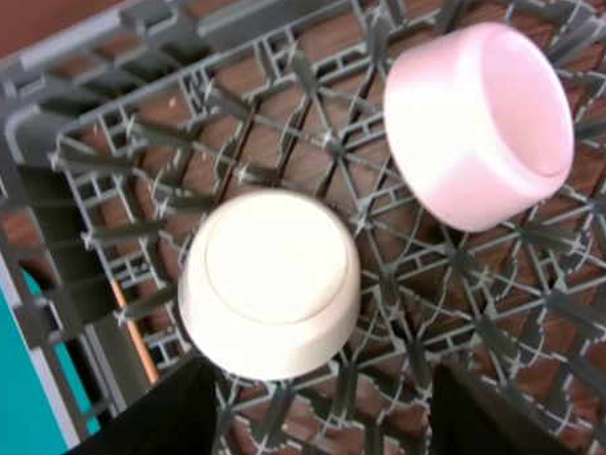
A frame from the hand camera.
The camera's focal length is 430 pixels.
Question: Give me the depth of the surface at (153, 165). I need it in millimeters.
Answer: 351 millimeters

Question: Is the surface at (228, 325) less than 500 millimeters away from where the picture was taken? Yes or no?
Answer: yes

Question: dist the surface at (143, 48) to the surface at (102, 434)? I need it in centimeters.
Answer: 27.5 centimeters

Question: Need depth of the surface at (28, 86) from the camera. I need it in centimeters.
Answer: 28.2 centimeters

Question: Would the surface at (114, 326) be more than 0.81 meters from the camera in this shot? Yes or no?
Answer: no

